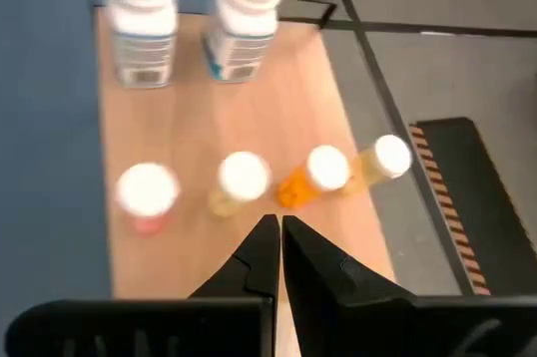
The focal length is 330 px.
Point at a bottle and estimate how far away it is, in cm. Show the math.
Location: (143, 19)
Edges: (113, 43), (174, 43)
Span in pixels = 174 − 113 = 61 px
Physical span ≈ 3.5 cm
Depth = focal length × physical span / span in pixels = 330 × 3.5 / 61 = 18.9 cm
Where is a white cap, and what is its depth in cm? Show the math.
Location: (148, 188)
Edges: (121, 177), (172, 203)
Span in pixels = √((172 − 121)² + (203 − 177)²) = 57 px
Physical span ≈ 2.7 cm
Depth = focal length × physical span / span in pixels = 330 × 2.7 / 57 = 15.6 cm
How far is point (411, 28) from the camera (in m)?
1.972
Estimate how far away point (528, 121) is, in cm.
199.0
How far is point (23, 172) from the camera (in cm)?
33.1
